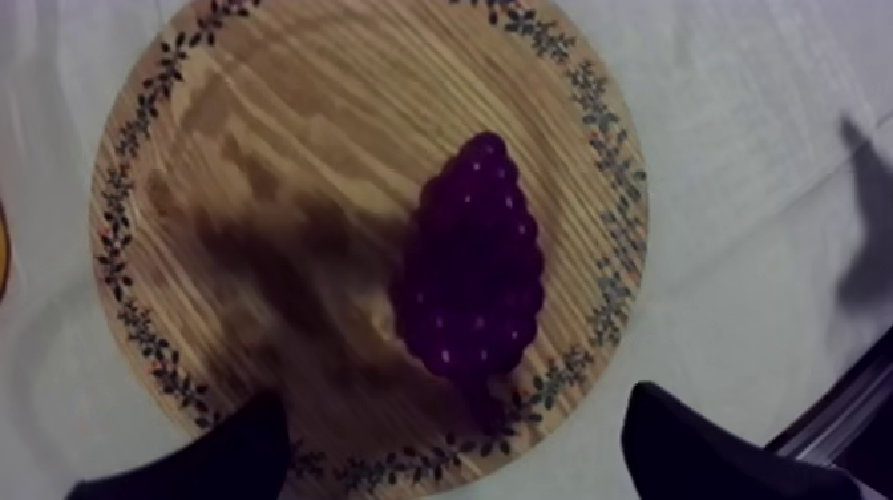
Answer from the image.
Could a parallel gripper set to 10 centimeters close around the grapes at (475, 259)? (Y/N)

Y

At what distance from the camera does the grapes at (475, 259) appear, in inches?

10.7 inches

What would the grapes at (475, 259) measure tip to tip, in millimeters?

125 millimeters

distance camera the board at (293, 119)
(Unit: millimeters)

275 millimeters

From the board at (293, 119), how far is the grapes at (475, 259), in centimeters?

12.9 centimeters

